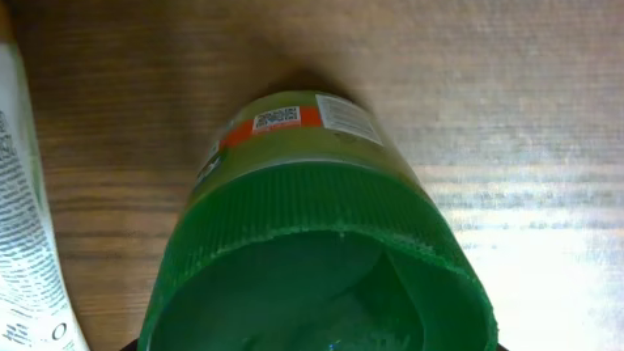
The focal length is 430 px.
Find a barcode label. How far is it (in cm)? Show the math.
Location: (285, 117)
Opposite edges: (254, 123), (300, 114)
Size in pixels = sqrt((300 - 254)^2 + (123 - 114)^2) = 47 px
True size: about 1.2 cm
Distance = focal length * true size / size in pixels = 430 * 1.2 / 47 = 11.0 cm
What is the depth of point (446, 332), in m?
0.075
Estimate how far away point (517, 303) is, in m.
0.185
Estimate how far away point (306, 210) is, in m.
0.067
